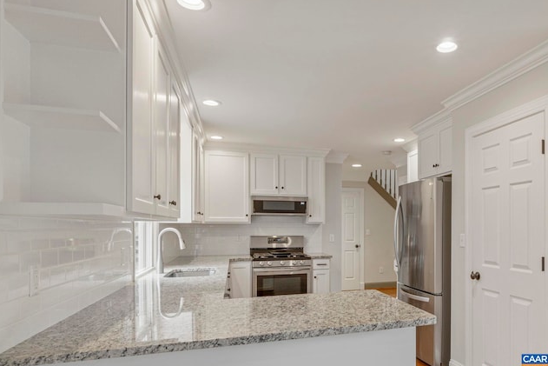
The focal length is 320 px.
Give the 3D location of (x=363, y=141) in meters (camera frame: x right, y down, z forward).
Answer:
(1.17, -0.55, 4.22)

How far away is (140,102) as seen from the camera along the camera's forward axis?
1.25 m

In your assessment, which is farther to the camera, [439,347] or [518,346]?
[439,347]

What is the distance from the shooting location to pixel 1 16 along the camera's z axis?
0.84 metres

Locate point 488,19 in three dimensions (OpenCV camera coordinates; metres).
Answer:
(1.09, -0.83, 1.65)

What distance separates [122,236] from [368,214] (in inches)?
226

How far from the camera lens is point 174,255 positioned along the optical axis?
3.99m

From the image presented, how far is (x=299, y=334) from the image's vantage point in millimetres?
1048

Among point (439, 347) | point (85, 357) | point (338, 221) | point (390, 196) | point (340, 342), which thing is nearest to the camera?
point (85, 357)

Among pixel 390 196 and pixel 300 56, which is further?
pixel 390 196

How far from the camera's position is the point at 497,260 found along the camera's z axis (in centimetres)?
229

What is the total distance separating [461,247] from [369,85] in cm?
152

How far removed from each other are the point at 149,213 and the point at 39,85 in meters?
0.61

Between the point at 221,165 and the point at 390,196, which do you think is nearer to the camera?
the point at 221,165

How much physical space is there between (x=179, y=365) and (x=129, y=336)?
186mm

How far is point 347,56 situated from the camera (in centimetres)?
205

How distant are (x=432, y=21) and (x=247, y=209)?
3174mm

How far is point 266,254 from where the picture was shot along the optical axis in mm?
4496

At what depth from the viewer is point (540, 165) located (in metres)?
1.97

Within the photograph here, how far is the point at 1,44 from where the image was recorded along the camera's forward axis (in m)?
0.83

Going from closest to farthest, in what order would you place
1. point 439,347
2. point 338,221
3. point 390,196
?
point 439,347 < point 338,221 < point 390,196

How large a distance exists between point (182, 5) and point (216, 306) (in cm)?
141

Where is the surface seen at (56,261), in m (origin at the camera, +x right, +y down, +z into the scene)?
(-0.81, 0.29, 1.21)
